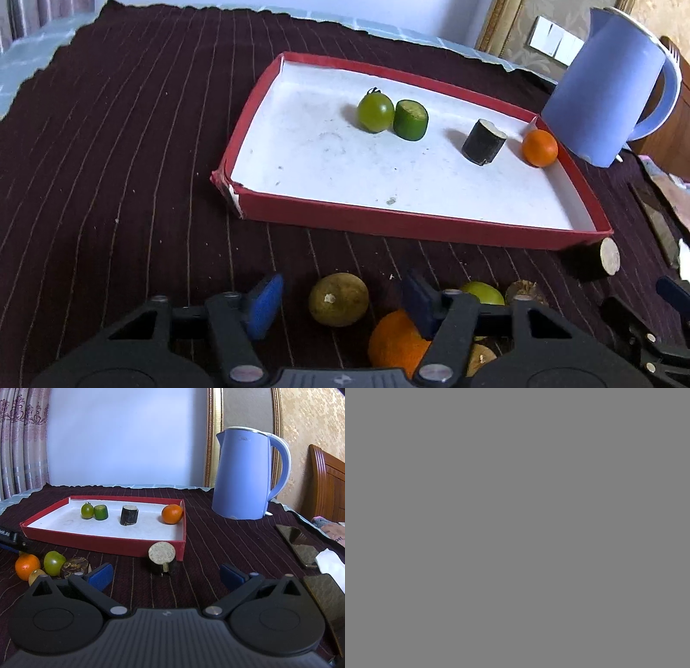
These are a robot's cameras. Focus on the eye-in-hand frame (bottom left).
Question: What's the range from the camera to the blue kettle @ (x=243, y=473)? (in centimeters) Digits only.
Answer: 33.3

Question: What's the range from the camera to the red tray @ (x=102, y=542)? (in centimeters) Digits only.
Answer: 21.4

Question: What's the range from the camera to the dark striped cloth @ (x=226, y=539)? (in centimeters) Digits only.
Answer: 28.5

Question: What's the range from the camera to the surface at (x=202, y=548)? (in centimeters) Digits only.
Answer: 25.2

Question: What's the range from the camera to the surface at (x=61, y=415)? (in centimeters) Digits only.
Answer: 76.8

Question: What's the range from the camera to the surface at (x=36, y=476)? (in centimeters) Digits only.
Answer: 90.6

